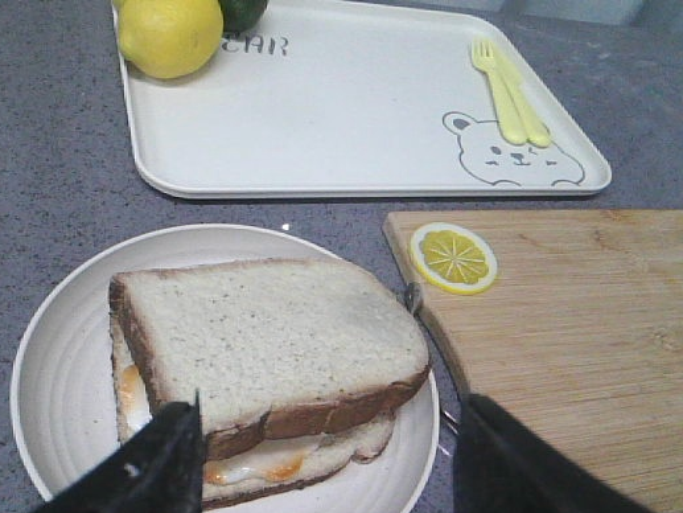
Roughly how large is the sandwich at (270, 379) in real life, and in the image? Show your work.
Real span ≈ 14.5 cm
Opposite edges: (116, 395), (428, 364)
Apparent span = √((428 − 116)² + (395 − 364)²) = 314 px
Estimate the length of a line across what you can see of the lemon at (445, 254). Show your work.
Real span ≈ 5.8 cm
Opposite edges: (410, 237), (493, 278)
Apparent span = √((493 − 410)² + (278 − 237)²) = 93 px
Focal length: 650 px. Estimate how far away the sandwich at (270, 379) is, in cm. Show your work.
Distance = focal length × real span / apparent span = 650 × 14.5 / 314 = 30.0 cm
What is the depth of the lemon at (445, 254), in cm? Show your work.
Distance = focal length × real span / apparent span = 650 × 5.8 / 93 = 40.5 cm
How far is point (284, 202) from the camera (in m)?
0.435
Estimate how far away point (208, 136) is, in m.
0.457
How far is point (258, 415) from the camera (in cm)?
26.1
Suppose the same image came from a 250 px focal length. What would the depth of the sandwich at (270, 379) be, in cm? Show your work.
Distance = focal length × real span / apparent span = 250 × 14.5 / 314 = 11.5 cm
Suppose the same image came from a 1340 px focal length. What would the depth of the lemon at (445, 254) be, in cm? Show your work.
Distance = focal length × real span / apparent span = 1340 × 5.8 / 93 = 83.6 cm
